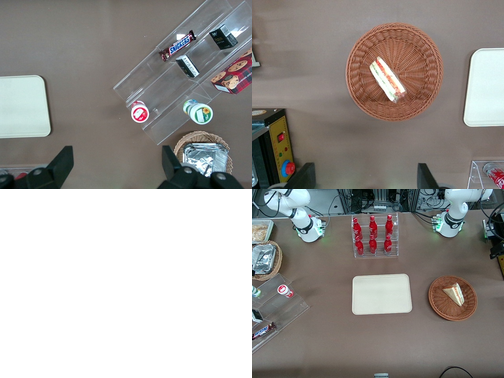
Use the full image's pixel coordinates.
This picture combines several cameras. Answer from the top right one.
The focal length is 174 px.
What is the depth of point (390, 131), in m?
0.64
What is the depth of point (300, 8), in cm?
52.3
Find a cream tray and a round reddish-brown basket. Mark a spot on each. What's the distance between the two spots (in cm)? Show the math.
Cream tray: pixel (496, 87), depth ≈ 58.6 cm
Round reddish-brown basket: pixel (424, 54), depth ≈ 54.0 cm
Offset across the image ≈ 27.4 cm
Depth offset = 58.6 - 54.0 = 4.6 cm
Straight-line distance = √(offset across the image² + depth offset²) = √(27.4² + 4.6²) = 27.8 cm
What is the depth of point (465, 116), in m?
0.62
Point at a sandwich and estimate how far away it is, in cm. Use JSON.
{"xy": [388, 79], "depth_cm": 48.9}
